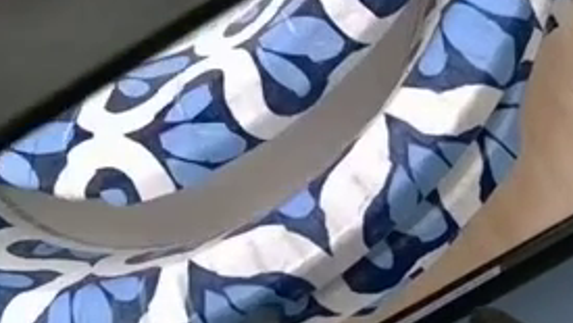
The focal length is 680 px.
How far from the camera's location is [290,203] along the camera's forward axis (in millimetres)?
119

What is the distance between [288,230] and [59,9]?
0.061 m

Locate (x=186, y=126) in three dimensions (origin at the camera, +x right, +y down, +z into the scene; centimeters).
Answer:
(-1.8, -0.6, 12.4)

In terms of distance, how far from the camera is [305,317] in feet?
0.422

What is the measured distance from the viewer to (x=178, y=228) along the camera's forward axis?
135 mm

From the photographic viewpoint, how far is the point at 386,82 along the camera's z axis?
0.432 ft

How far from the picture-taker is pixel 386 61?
0.428 feet

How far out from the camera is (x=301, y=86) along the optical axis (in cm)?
12.3

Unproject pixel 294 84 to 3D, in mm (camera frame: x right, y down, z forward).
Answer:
(2, -14, 123)

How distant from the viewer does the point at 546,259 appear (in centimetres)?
19.6

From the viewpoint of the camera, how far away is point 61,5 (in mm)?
65

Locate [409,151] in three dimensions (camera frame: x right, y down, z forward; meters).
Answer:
(0.021, -0.002, 0.116)

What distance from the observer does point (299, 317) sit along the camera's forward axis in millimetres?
128
